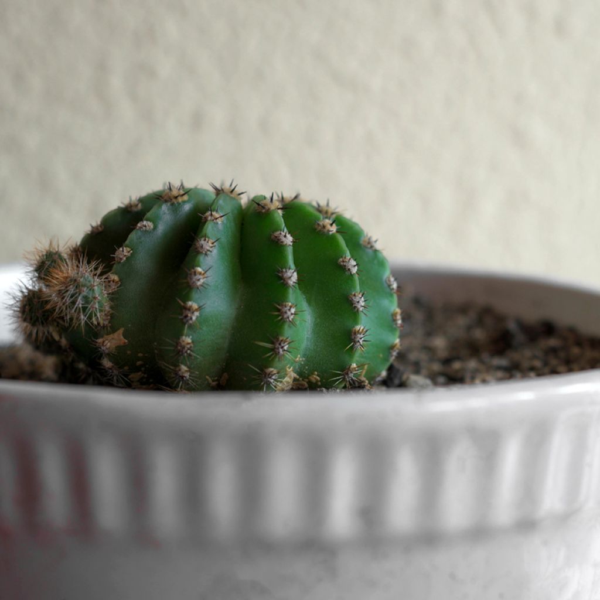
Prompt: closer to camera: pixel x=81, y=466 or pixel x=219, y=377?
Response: pixel x=81, y=466

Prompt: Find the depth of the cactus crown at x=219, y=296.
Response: 22.3 centimetres

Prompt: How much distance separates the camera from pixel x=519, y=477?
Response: 20.2 centimetres

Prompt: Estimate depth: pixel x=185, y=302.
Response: 21.9 centimetres

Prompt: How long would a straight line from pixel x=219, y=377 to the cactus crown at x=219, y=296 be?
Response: 1.9 centimetres

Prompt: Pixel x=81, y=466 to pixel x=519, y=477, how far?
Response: 8.1 centimetres

